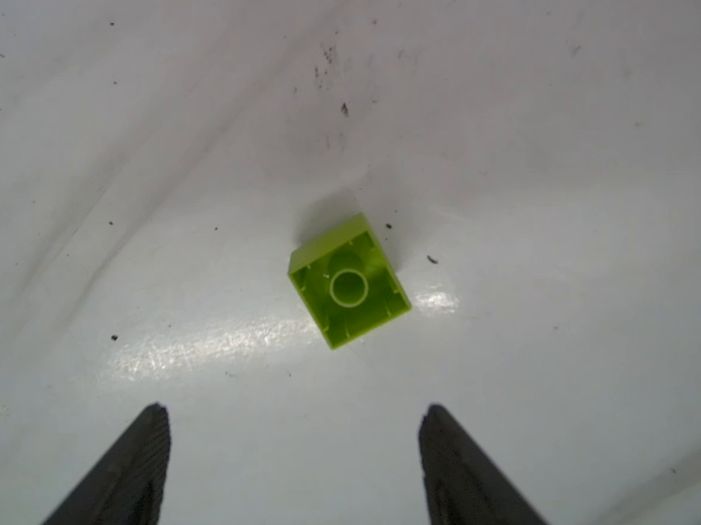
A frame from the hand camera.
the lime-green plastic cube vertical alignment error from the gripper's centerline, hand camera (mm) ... up by 2
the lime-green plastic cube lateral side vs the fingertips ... right
